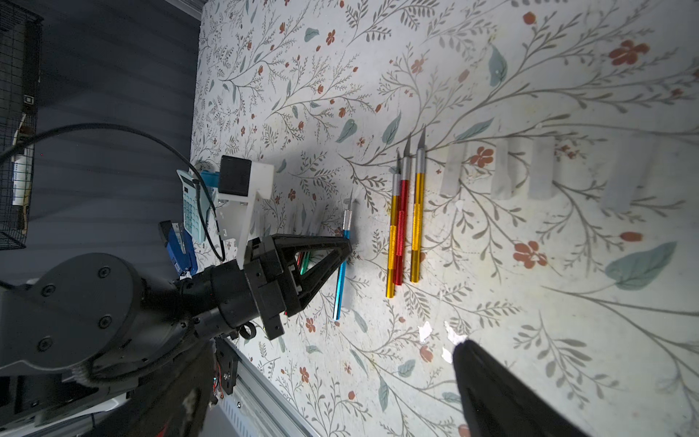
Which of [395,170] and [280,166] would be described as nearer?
[395,170]

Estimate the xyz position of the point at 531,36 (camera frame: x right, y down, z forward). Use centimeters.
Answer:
(14.1, -12.1, 17.8)

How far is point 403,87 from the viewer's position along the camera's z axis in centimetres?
24.5

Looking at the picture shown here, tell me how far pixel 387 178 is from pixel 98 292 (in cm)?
23.3

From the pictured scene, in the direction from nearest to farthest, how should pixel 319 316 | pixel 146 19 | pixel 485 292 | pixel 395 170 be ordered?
pixel 485 292, pixel 395 170, pixel 319 316, pixel 146 19

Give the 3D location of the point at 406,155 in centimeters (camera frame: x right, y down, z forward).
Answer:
(6.7, -5.4, 23.9)

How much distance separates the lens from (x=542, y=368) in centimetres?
16.6

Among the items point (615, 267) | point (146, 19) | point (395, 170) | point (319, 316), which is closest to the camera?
point (615, 267)

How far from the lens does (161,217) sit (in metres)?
0.67

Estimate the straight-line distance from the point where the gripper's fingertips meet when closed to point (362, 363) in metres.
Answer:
0.20

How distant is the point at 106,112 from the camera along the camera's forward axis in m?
0.58

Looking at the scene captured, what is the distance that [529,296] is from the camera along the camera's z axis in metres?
0.17

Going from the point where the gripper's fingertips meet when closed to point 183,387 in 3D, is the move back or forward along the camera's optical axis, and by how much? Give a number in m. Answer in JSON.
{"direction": "back", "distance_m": 0.018}

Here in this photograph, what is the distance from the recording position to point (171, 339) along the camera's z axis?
0.18 metres

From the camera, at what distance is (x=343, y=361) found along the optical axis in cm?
28.2

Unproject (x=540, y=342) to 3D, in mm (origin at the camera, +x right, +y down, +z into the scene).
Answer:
(138, 82, 167)

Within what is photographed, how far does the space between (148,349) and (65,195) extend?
62.9cm

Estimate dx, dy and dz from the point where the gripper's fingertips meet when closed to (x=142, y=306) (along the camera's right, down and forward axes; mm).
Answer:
(-118, 1, 52)

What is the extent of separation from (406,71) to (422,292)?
0.660ft

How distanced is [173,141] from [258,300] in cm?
66.2

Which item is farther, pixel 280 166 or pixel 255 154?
pixel 255 154

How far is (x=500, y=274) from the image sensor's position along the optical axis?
0.18 m

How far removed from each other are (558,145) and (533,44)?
0.07 m

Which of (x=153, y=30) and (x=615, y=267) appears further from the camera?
(x=153, y=30)

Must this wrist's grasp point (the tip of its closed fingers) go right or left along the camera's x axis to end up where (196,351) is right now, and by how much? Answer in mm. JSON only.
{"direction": "left", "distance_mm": 51}

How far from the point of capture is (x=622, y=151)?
14.6cm

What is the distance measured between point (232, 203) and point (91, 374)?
5.22 inches
